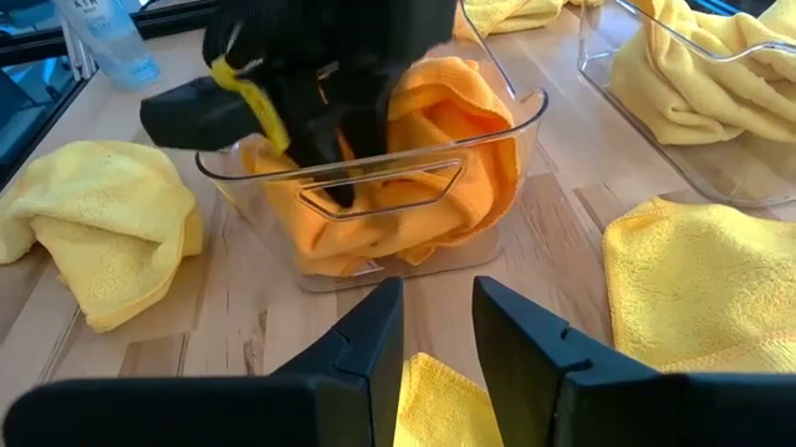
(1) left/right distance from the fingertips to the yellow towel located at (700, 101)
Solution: Roughly 8 inches right.
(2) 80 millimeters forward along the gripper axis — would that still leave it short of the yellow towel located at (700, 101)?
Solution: yes
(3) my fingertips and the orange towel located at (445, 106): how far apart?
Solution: About 6 inches straight-line.
